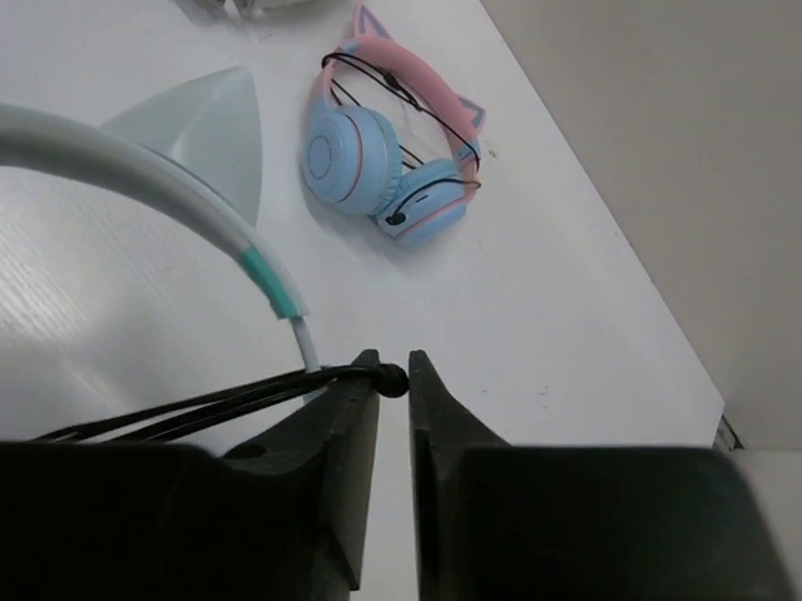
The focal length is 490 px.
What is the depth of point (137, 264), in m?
0.326
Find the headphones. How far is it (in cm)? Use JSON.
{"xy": [352, 159], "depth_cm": 36.0}
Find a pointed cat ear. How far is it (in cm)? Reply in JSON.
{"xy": [366, 24], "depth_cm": 45.3}
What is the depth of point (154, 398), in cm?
31.4
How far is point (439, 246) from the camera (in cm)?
48.2
